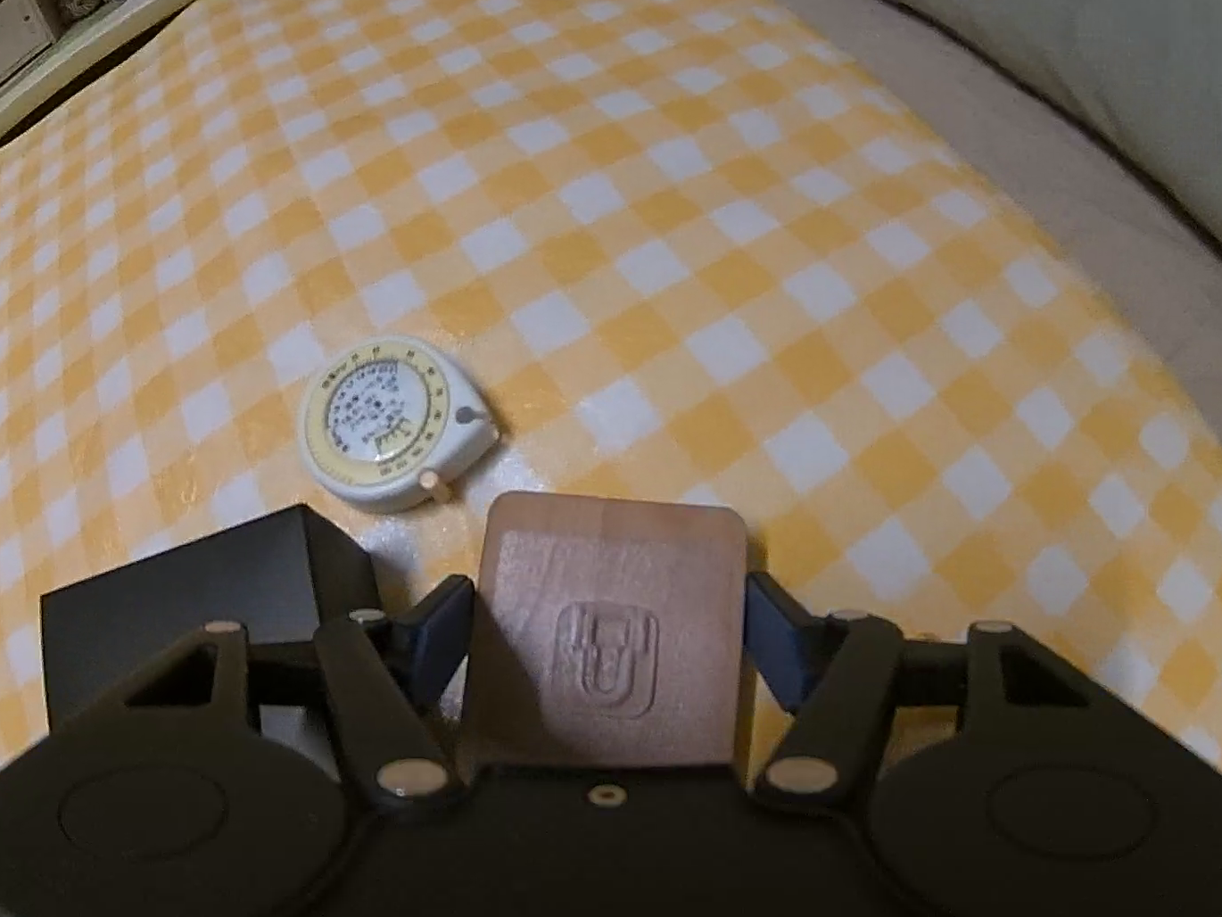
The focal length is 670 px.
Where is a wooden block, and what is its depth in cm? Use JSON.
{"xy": [606, 646], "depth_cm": 12.6}
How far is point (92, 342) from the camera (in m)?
0.21
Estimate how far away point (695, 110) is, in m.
0.25
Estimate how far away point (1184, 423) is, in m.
0.18
